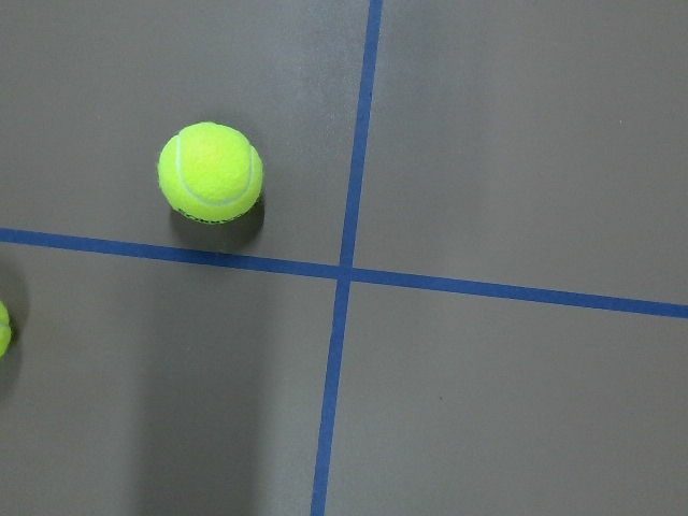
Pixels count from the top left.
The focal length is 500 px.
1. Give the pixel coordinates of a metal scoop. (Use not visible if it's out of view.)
not visible
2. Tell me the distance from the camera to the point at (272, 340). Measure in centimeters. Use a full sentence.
The range from the camera to the point at (272, 340) is 36.7 centimeters.
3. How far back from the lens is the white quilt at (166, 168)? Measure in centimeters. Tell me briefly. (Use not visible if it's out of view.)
not visible
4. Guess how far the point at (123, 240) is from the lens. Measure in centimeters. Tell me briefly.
The point at (123, 240) sits 36.8 centimeters from the camera.
